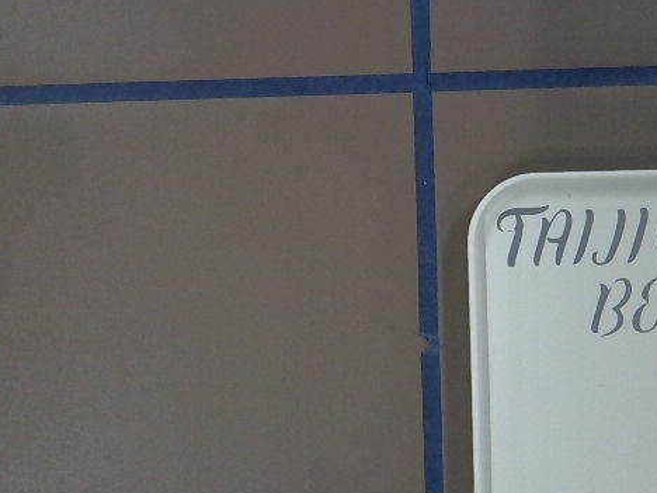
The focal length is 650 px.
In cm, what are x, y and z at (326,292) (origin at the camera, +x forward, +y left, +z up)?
(34.3, 0.1, -2.4)

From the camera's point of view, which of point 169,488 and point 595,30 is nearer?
point 595,30

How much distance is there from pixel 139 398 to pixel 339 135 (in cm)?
17.3

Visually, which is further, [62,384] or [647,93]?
[62,384]

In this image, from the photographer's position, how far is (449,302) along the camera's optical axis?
1.119ft

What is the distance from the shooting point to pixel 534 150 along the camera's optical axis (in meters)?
0.334

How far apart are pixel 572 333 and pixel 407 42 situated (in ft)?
0.567

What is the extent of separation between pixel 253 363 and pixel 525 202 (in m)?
0.164

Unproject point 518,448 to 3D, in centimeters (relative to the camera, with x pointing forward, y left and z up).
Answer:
(34.2, -9.9, -10.5)

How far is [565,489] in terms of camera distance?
343 mm

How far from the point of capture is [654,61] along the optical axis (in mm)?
328

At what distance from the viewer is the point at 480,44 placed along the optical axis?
33.1 cm

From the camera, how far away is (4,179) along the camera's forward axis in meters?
0.344

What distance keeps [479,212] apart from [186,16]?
0.181 m

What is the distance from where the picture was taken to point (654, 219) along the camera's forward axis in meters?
0.332

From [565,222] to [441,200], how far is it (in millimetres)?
64

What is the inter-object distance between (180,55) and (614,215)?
9.41 inches

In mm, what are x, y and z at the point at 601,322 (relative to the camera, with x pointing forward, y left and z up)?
(337, -142, -39)

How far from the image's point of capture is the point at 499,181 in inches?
13.21

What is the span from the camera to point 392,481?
1.147ft

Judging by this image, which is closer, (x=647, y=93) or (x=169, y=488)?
(x=647, y=93)
